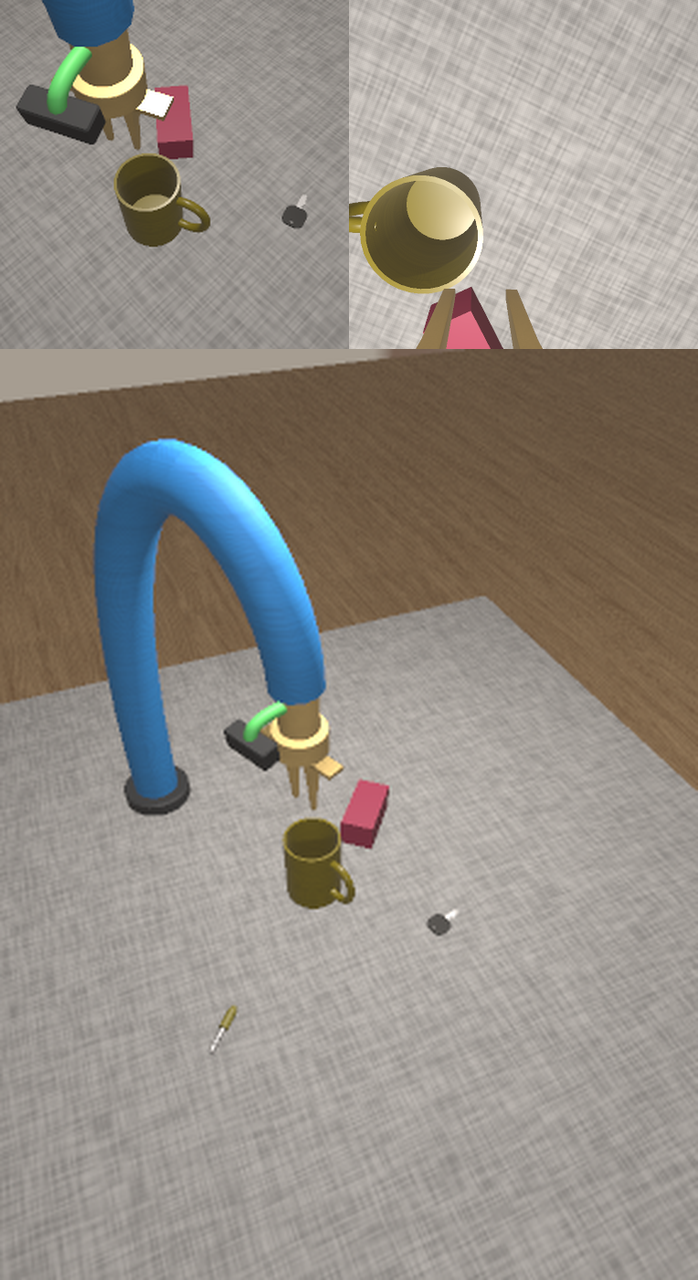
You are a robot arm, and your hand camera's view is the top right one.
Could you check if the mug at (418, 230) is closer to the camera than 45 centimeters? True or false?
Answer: true
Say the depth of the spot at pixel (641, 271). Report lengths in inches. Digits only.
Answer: 10.7
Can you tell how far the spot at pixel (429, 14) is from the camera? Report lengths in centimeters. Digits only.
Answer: 21.8
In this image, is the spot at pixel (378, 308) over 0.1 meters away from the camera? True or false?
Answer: true
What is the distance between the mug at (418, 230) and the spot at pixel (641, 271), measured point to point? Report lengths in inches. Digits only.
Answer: 8.4
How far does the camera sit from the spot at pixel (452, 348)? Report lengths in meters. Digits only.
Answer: 0.202
